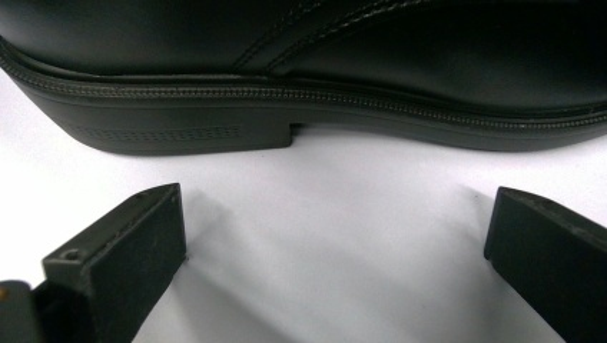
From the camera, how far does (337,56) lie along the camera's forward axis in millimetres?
94

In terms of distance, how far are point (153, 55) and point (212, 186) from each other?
0.058 m

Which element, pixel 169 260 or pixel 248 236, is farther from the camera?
pixel 248 236

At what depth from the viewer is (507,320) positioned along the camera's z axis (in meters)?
0.113

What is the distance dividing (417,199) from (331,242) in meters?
0.041

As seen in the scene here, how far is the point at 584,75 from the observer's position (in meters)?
0.104

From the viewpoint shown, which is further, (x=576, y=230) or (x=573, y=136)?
(x=573, y=136)

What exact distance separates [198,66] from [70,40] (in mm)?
36

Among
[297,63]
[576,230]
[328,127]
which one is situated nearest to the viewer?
[576,230]

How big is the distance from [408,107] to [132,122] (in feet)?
0.331

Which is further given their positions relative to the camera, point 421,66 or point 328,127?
point 328,127

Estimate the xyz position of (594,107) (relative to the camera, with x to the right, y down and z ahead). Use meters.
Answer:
(0.115, -0.025, 0.122)

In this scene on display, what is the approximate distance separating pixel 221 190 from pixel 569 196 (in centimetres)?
14.9

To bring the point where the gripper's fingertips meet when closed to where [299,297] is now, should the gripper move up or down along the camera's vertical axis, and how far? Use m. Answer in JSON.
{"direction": "down", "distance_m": 0.041}

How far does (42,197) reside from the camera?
0.131 metres

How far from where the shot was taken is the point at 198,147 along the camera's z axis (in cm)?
13.2

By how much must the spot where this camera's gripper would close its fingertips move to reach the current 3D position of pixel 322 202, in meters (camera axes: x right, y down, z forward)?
(-0.001, 0.006, 0.017)

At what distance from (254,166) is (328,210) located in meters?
0.038

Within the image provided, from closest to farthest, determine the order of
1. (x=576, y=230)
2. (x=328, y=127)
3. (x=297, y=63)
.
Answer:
(x=576, y=230), (x=297, y=63), (x=328, y=127)

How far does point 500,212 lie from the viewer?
8.7 cm

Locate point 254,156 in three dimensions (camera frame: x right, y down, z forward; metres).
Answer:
(-0.022, -0.007, 0.138)

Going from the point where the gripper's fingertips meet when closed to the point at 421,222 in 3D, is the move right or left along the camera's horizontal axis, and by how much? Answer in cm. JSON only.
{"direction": "right", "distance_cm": 4.0}

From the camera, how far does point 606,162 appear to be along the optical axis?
13.8cm

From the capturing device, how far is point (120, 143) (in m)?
0.127

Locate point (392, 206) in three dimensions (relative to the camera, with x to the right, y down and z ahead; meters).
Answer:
(0.037, 0.015, 0.129)

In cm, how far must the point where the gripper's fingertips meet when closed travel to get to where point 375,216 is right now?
2.9

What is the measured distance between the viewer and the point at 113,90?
0.101m
